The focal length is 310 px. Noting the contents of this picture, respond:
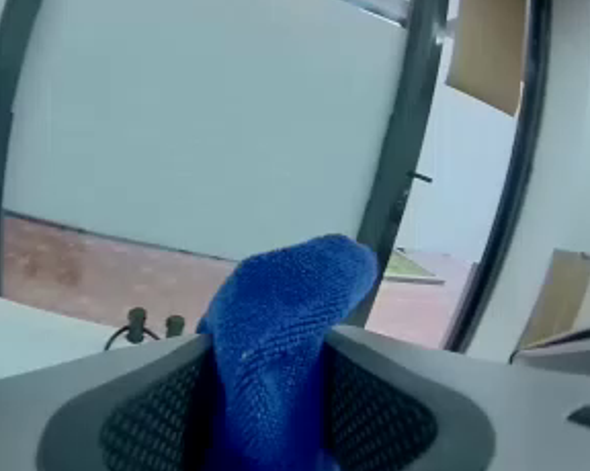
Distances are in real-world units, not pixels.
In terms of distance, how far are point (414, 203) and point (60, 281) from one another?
5.228 feet

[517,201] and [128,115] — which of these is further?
[517,201]

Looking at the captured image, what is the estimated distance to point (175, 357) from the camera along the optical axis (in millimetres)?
77

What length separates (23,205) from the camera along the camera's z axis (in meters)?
0.94

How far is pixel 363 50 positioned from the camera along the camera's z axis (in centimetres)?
113.8

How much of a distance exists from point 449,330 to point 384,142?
1.26 m

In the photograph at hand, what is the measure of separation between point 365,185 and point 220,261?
700mm

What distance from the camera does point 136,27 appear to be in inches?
33.97

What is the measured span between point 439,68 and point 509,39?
0.58 m

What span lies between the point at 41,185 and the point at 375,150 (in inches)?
54.02

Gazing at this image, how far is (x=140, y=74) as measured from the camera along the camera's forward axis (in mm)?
925

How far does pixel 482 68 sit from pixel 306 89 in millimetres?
959

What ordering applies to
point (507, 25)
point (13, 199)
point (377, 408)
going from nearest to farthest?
1. point (377, 408)
2. point (13, 199)
3. point (507, 25)

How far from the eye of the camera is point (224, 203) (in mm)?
1172

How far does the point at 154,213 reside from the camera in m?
1.10

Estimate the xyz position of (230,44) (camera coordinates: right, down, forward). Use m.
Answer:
(-0.229, -0.704, 0.983)

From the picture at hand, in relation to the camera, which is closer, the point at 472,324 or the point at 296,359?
the point at 296,359

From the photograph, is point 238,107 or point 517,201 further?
point 517,201

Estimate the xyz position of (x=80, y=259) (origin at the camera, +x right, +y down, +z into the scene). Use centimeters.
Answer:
(-84.6, 11.9, 107.5)

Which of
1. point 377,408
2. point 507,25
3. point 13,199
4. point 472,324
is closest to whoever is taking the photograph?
point 377,408

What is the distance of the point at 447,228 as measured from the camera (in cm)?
152.5

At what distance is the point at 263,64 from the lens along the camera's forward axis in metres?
1.04

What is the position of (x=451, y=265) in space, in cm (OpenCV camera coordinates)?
(86.9, 18.0, 166.7)
